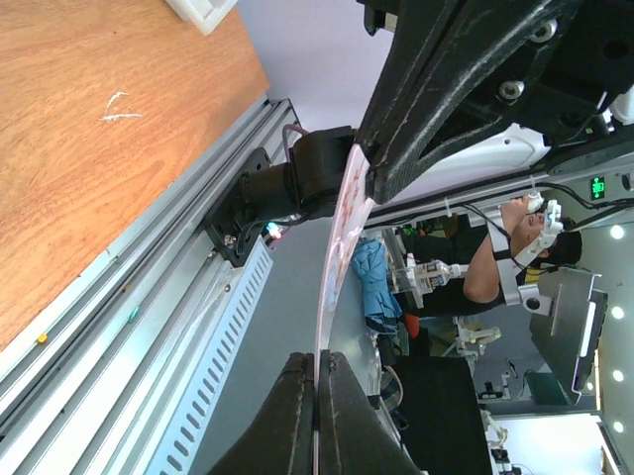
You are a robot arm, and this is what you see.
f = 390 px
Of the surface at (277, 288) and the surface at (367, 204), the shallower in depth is the surface at (367, 204).
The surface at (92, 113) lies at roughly 11.6 inches from the camera.
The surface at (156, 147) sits 13.9 inches from the camera.
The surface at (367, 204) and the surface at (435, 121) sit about 1.1 inches from each other.
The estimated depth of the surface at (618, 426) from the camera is 120.8 inches.
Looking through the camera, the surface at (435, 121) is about 3.7 inches away.
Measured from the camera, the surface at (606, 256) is 145.5 inches away.
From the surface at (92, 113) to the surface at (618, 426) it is 162.7 inches.
